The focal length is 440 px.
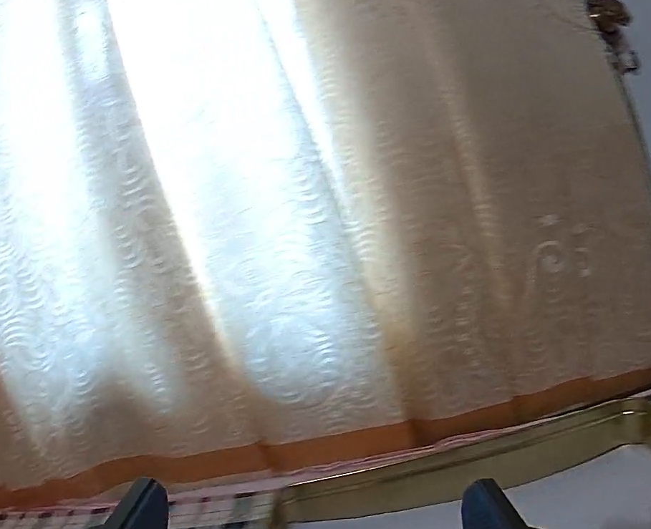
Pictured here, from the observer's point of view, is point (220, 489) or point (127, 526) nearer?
point (127, 526)

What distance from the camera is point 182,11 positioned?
0.378m

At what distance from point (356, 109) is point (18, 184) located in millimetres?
367

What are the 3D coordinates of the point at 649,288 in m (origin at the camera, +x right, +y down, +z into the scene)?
(0.345, 0.003, 0.379)

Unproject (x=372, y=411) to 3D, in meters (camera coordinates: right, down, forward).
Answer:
(0.044, 0.135, 0.389)

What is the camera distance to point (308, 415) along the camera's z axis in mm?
392

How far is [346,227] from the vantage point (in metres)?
0.384

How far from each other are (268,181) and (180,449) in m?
0.276

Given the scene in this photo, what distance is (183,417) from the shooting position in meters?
0.393

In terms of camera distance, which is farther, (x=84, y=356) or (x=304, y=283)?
(x=84, y=356)

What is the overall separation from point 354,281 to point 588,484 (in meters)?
0.250

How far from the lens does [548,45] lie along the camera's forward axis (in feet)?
1.180

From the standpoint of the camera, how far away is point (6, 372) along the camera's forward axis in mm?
376

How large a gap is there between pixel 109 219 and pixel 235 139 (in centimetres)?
13.7

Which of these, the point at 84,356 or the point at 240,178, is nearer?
the point at 240,178

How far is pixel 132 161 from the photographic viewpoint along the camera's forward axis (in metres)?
0.369

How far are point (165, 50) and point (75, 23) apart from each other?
127 mm

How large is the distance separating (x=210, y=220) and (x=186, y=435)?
0.693 feet

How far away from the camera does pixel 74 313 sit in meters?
0.428

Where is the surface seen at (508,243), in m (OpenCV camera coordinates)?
(0.165, -0.025, 0.377)

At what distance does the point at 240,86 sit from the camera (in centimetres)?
37.3
